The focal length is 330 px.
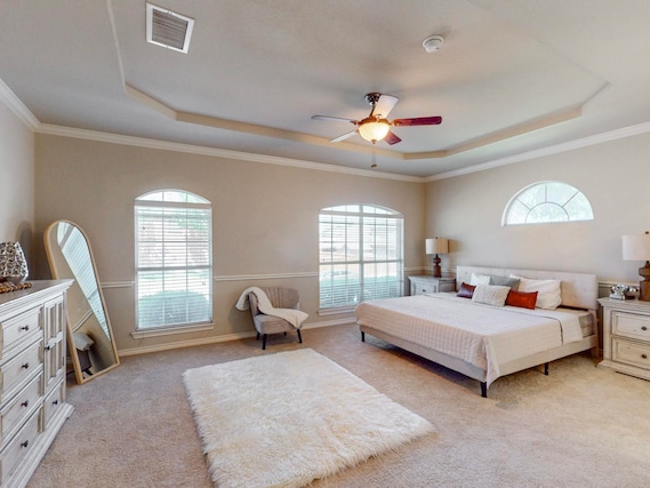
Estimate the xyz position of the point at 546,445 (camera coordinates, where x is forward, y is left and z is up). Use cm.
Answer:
(230, -158, -143)

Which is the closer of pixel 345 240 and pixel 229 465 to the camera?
pixel 229 465

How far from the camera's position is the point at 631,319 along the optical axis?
11.3 feet

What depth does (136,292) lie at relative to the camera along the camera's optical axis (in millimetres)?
4383

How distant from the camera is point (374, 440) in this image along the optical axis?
2353 mm

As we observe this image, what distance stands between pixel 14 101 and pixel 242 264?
9.73 feet

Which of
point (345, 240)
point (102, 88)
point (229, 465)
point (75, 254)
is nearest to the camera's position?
point (229, 465)

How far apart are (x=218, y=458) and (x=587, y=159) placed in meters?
5.21

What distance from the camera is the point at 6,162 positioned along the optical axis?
10.3 ft

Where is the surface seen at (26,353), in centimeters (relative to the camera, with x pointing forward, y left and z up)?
(216, 189, -70)

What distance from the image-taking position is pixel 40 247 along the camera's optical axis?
12.7 ft

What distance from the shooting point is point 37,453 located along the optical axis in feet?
7.24

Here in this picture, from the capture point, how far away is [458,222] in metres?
5.97

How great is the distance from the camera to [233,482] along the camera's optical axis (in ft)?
6.47

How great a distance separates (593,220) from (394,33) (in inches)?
146

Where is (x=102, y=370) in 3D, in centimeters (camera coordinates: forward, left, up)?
(375, 247, -141)

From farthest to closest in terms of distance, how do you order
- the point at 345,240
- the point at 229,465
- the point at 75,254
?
the point at 345,240
the point at 75,254
the point at 229,465

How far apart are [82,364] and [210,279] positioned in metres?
1.70

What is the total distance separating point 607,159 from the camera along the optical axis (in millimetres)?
3999

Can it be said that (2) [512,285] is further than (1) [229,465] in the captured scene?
Yes

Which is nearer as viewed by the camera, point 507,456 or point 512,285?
point 507,456

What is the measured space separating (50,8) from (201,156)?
2.81m

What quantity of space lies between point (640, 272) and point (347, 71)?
3.82 m
